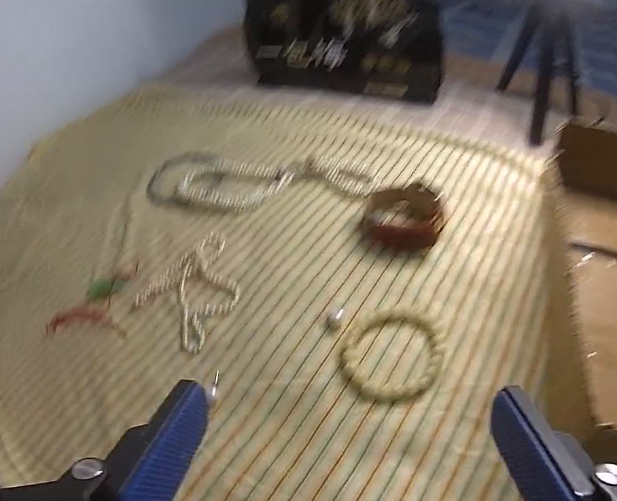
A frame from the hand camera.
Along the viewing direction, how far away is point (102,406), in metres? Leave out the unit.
0.226
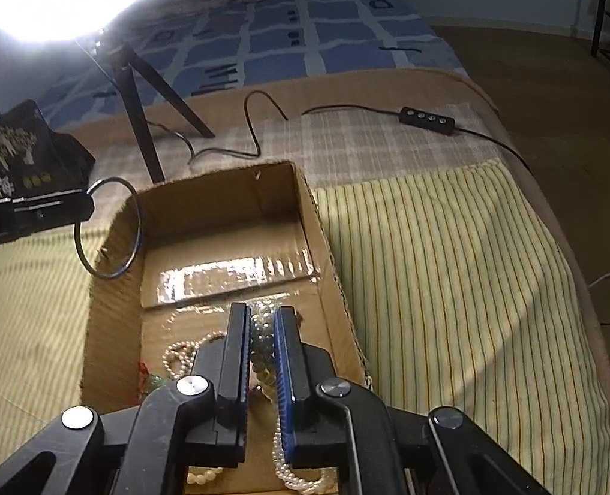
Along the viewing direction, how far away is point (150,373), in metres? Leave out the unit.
0.265
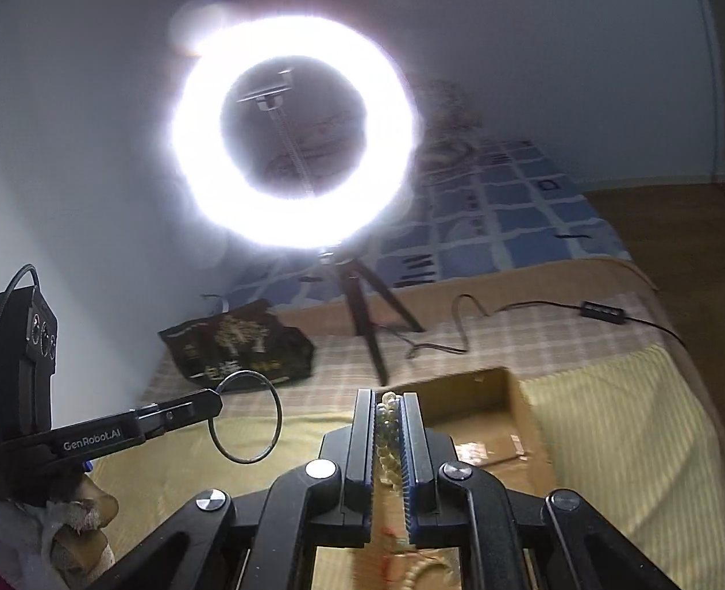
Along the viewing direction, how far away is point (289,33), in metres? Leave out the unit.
0.270
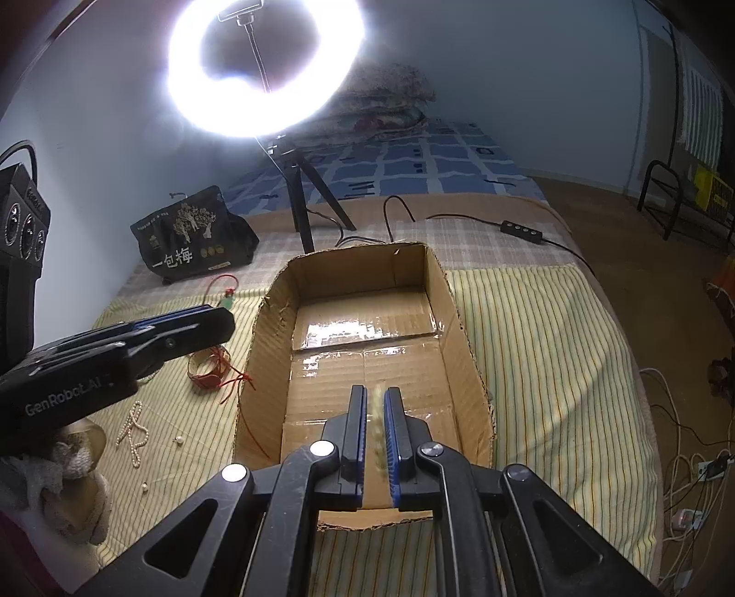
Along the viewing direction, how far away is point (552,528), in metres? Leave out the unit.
0.046
